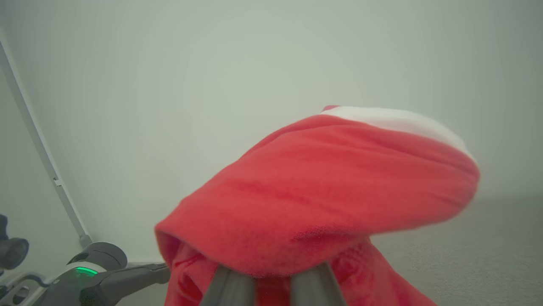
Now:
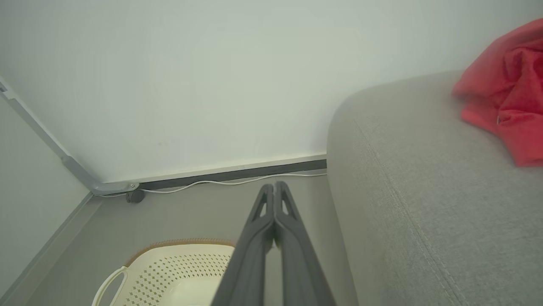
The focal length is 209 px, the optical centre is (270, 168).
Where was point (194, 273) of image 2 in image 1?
out of view
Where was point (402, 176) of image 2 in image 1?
out of view
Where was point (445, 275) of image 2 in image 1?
out of view
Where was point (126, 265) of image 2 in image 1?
out of view
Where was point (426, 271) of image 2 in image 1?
out of view
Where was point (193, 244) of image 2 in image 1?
out of view
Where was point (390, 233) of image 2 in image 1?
out of view
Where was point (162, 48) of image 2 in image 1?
[186, 177]
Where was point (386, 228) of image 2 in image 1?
out of view
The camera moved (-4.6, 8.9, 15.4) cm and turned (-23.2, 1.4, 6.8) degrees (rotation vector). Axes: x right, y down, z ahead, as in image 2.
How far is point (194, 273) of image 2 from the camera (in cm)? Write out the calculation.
Match in image 1: out of view, so can't triangulate
Depth ≈ 52.7 cm
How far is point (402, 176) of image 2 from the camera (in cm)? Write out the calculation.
Match in image 1: out of view, so can't triangulate
Depth ≈ 24.8 cm
